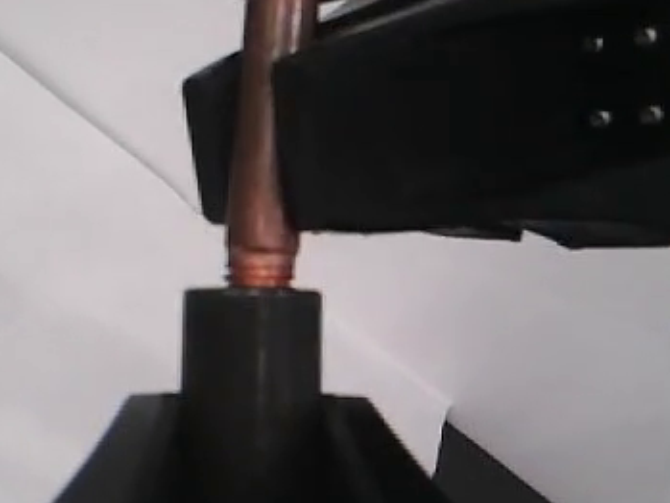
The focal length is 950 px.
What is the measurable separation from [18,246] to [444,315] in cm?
33.0

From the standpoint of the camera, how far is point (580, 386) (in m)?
0.738

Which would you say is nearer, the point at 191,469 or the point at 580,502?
the point at 191,469

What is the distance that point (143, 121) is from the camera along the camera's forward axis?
0.772 m

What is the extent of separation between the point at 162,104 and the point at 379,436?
68.8 cm

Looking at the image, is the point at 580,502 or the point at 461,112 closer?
the point at 461,112

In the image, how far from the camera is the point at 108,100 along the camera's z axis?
0.776 m

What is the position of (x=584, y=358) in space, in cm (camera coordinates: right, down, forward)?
(18.2, 7.8, 73.0)

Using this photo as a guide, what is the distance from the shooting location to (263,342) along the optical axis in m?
0.109

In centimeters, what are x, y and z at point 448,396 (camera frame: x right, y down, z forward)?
(8.9, 11.5, 77.8)

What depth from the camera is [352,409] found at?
0.110m

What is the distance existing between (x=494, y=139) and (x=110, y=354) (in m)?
0.500

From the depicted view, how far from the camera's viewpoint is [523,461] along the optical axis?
30.49 inches

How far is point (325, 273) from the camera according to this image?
0.776 m

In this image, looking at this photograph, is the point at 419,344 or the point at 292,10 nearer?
the point at 292,10

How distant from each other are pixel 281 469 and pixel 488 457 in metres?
0.695

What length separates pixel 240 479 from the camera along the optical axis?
10.7cm

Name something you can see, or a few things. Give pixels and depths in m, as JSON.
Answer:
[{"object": "black sleeve", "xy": [250, 452], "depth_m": 0.107}, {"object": "copper bolt", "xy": [262, 77], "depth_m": 0.120}]
